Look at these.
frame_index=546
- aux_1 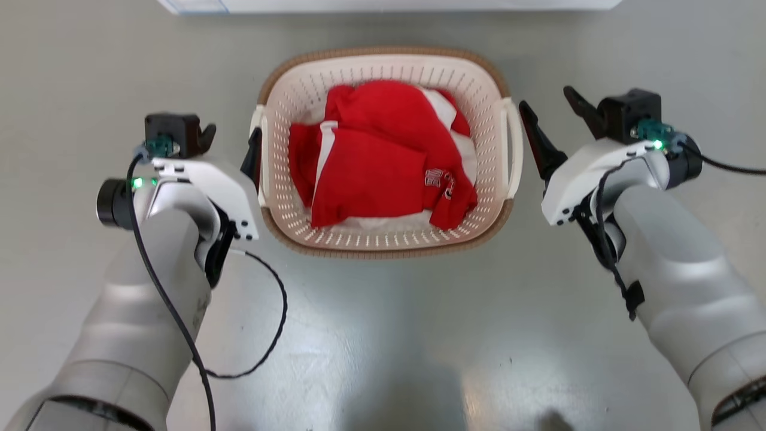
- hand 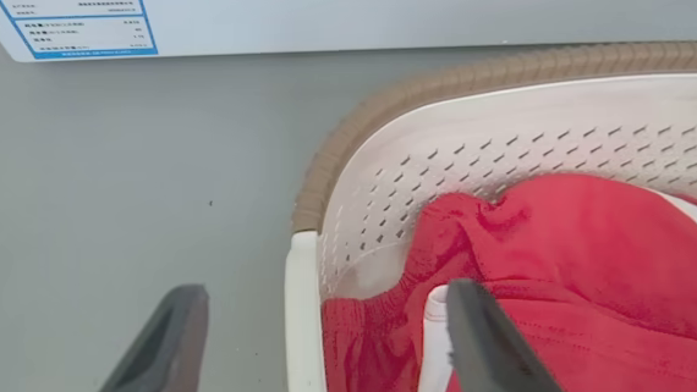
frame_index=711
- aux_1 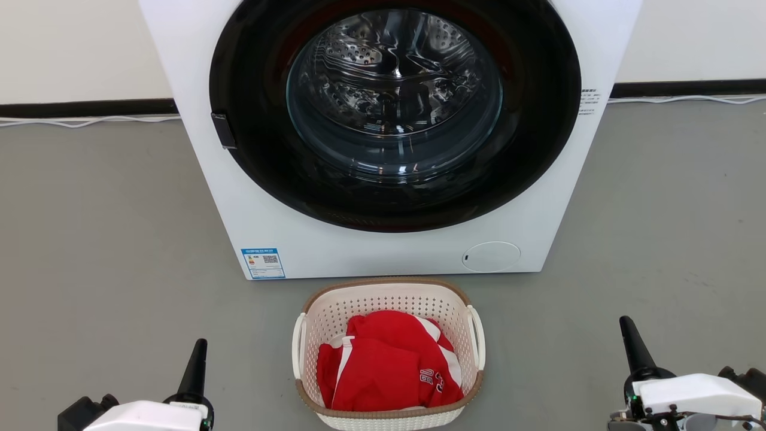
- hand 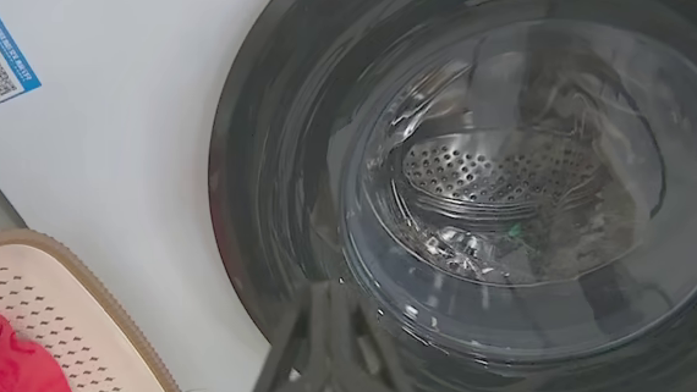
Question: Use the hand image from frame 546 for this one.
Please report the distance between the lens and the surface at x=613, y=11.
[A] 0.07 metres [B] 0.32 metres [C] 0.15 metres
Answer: B

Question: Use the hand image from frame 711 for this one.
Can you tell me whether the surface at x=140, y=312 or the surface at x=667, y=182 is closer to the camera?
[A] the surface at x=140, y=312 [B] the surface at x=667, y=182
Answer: B

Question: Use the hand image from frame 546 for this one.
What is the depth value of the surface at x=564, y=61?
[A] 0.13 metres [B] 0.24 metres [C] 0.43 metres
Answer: B

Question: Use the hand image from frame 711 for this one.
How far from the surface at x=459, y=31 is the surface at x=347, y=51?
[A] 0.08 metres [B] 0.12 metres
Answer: A

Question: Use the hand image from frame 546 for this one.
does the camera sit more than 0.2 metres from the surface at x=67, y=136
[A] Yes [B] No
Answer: A

